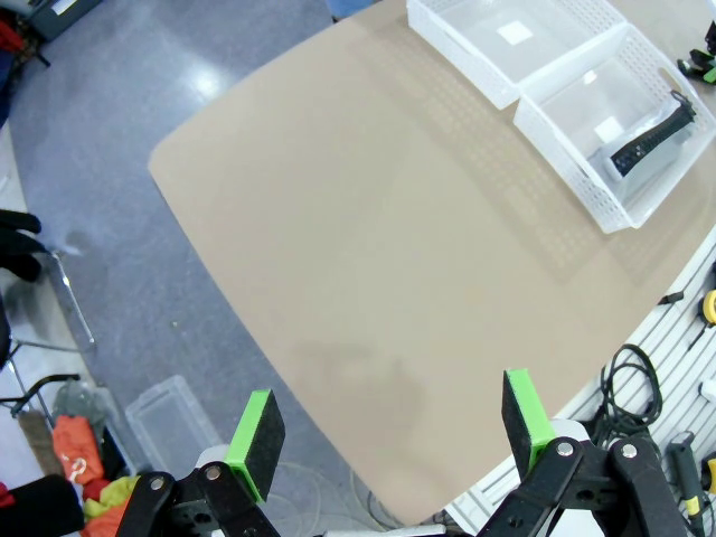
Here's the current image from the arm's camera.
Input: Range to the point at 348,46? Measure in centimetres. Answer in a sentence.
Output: The camera sees the point at 348,46 at a depth of 52.0cm.
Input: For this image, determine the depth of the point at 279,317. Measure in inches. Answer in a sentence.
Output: The point at 279,317 sits 18.2in from the camera.
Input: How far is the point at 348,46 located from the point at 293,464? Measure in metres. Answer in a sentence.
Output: The straight-line distance between the point at 348,46 and the point at 293,464 is 1.295m.
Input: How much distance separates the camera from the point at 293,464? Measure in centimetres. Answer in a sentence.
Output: In this image, the depth of the point at 293,464 is roughly 131.6cm.
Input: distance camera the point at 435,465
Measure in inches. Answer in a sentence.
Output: The estimated depth of the point at 435,465 from the camera is 16.8in.
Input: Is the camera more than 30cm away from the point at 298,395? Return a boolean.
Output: true
